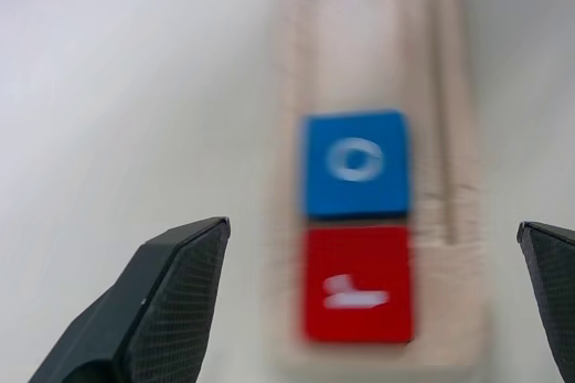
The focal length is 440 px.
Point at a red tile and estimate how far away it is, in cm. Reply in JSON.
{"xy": [358, 300], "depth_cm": 12.9}
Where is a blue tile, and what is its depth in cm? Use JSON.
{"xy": [355, 162], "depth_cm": 14.3}
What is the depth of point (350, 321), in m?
0.128
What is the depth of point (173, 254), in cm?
7.3
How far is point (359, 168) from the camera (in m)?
0.142
